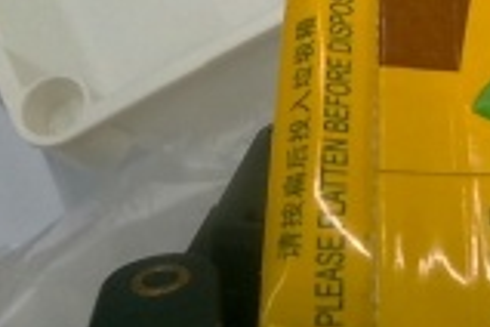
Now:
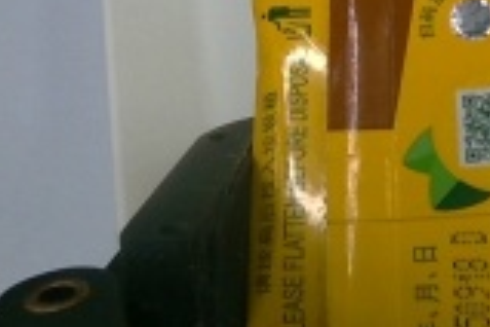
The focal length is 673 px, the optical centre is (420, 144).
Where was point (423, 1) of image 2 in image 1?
moved
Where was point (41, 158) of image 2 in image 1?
out of view
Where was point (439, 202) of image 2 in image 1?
moved
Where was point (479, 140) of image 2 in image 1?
moved
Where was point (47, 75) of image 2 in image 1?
out of view
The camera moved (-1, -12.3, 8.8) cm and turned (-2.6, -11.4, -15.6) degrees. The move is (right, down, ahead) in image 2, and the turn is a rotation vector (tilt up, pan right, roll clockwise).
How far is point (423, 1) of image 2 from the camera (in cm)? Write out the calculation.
In image 1: it moved, so can't triangulate
Depth by eye ~ 7.6 cm
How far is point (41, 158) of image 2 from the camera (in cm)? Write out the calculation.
In image 1: out of view, so can't triangulate
Depth by eye ~ 21.4 cm
